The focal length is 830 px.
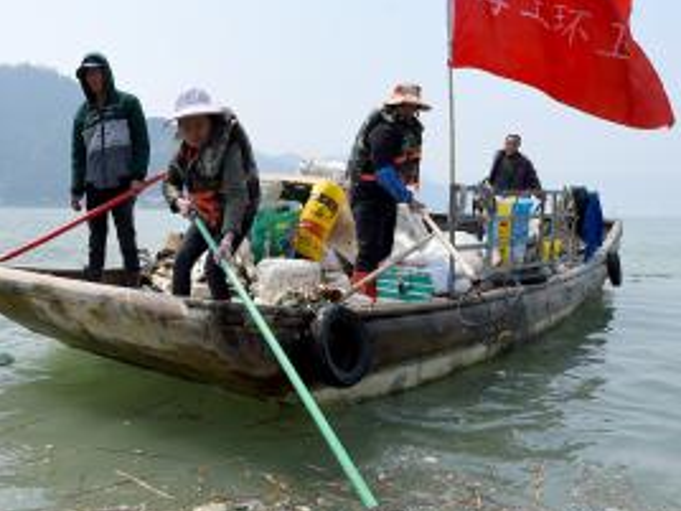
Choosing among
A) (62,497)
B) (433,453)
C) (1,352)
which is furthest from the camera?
(1,352)

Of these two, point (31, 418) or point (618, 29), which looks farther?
point (618, 29)

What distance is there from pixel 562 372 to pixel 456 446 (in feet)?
13.2

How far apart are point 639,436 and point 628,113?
3218 mm

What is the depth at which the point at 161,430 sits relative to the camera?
6.46m

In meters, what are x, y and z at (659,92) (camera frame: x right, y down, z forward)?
(2.99, -1.55, 9.16)

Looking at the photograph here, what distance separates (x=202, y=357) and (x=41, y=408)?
2.08 metres

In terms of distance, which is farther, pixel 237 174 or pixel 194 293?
pixel 194 293

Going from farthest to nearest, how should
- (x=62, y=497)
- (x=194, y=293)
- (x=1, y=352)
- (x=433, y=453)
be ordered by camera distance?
(x=1, y=352) > (x=194, y=293) > (x=433, y=453) > (x=62, y=497)

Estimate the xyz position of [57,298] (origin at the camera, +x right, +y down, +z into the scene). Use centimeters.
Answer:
(-239, 36, 675)

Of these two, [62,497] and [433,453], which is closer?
[62,497]

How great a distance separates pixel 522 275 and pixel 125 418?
5.64 m

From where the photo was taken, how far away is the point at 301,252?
27.7ft

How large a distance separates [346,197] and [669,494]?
4344mm

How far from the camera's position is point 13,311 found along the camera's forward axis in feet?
24.4

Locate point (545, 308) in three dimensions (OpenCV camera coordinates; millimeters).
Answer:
(2363, 676, 10818)

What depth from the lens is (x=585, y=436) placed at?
7.53m

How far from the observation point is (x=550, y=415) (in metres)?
8.12

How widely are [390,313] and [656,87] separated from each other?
3.99 m

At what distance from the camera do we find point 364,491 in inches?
158

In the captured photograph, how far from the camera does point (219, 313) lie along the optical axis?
5815 millimetres

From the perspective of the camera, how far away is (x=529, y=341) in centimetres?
1082

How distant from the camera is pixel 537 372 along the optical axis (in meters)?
10.1
